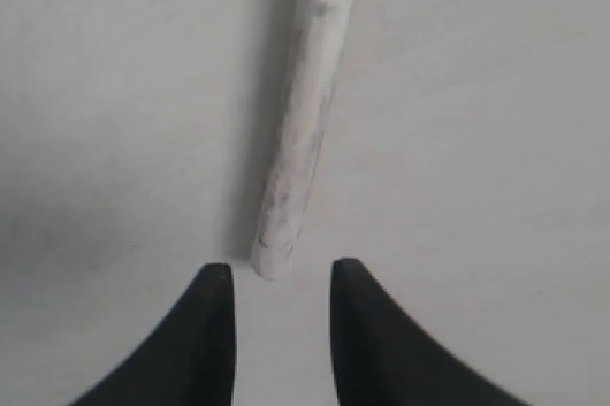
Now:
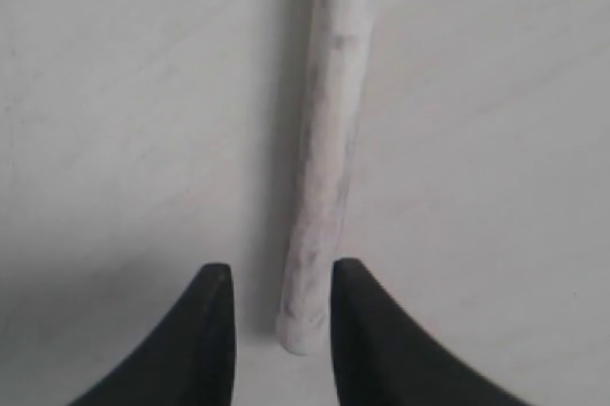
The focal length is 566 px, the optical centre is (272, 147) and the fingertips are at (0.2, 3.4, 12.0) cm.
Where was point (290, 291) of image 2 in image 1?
[264, 225]
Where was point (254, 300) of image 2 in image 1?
[233, 229]
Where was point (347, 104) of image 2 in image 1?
[324, 67]
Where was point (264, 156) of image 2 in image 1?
[248, 105]
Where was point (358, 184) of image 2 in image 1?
[331, 138]
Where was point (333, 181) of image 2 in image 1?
[307, 134]
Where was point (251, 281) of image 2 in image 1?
[230, 208]
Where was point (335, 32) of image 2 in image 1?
[318, 1]
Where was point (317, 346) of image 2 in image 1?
[285, 272]
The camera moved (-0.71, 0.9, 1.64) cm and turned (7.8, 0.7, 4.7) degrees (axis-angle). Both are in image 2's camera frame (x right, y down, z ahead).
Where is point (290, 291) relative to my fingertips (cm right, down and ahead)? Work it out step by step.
Match in image 1: (264, 225)
Lens distortion: small
Corrected for the turn = (264, 225) rotated by (-7.8, -0.7, -4.7) degrees = (267, 306)
Shift in x = 267 - 290 = -23 px
Pixels from centre = 267 - 272 = -5 px
Depth = (focal length * move right - pixels from centre * move ahead) / shift = (566 * (-0.71) - (-5) * 1.64) / (-23) = (-401.86 - (-8.2)) / (-23) = -393.66 / (-23) = 17.1 cm
Right of the camera = (x - centre x) * depth / focal length = (290 - 272) * 17.1 / 566 = 0.5 cm
Down from the camera = (y - centre y) * depth / focal length = (291 - 147) * 17.1 / 566 = 4.4 cm
From the fingertips = (right, down, depth) - fingertips = (0.5, 4.4, 17.1) - (0.2, 3.4, 12.0) = (0.3, 1.0, 5.1) cm
If I closed now, would that point be between the fingertips? no
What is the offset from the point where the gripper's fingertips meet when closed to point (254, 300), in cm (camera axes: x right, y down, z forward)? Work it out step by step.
Match in image 1: (233, 229)
Lens distortion: small
Corrected for the turn = (233, 229) rotated by (-7.8, -0.7, -4.7) degrees = (235, 313)
Shift in x = 235 - 254 = -19 px
Pixels from centre = 235 - 272 = -37 px
Depth = (focal length * move right - pixels from centre * move ahead) / shift = (566 * (-0.71) - (-37) * 1.64) / (-19) = (-401.86 - (-60.68)) / (-19) = -341.18 / (-19) = 18.0 cm
Right of the camera = (x - centre x) * depth / focal length = (254 - 272) * 18.0 / 566 = -0.6 cm
Down from the camera = (y - centre y) * depth / focal length = (300 - 147) * 18.0 / 566 = 4.9 cm
From the fingertips = (right, down, depth) - fingertips = (-0.6, 4.9, 18.0) - (0.2, 3.4, 12.0) = (-0.8, 1.5, 6.0) cm
If I closed now, would that point be between the fingertips? no
